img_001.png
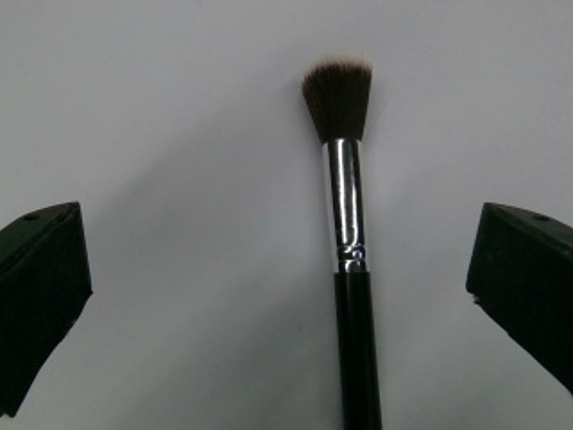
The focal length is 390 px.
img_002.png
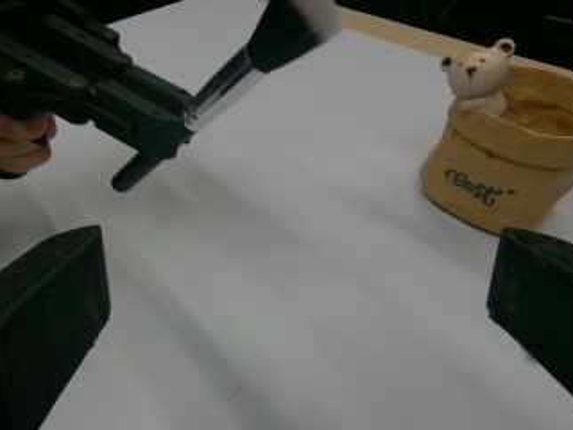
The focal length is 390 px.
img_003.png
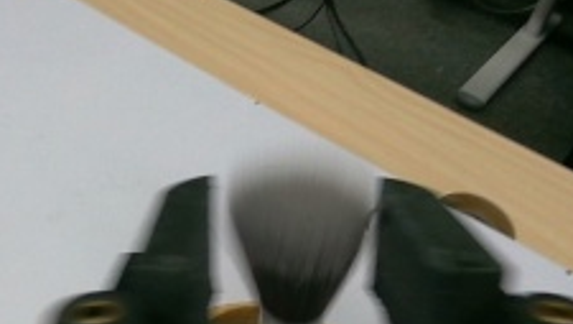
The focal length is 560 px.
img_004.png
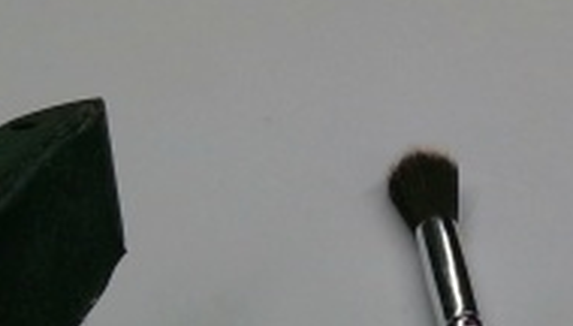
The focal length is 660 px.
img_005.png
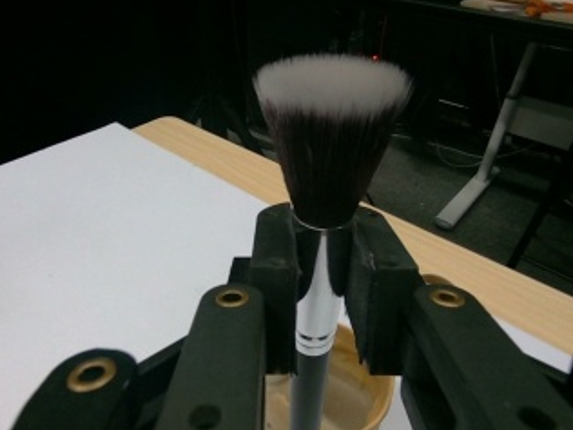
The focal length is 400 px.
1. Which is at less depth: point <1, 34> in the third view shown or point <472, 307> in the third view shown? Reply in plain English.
Point <472, 307> in the third view shown is closer.
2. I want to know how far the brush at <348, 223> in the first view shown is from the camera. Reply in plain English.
It's roughly 13.6 cm from the lens.
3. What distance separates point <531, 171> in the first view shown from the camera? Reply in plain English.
14.8 cm or so.
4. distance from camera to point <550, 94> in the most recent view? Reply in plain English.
Point <550, 94> in the most recent view sits about 159.0 cm away.
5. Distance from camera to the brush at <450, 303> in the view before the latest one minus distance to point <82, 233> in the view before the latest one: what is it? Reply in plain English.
Roughly 9.7 cm.
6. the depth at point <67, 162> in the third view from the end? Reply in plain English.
31.1 cm.
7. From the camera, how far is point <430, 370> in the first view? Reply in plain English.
That's 13.5 cm.
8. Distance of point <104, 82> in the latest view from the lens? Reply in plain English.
Somewhere near 116.0 cm.
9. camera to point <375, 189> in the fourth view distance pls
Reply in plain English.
Maybe 23.7 cm.
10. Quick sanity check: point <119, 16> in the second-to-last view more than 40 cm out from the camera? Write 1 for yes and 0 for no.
0
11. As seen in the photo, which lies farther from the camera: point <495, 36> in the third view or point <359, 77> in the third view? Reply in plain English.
I think point <495, 36> in the third view.
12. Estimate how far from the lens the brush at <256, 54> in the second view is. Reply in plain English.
Looks like 13.5 cm.
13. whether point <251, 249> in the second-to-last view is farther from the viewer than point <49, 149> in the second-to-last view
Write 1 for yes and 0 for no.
1
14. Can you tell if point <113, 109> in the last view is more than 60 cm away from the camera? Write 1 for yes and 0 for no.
1
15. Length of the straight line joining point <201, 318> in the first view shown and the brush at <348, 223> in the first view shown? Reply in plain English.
I get 6.3 cm.
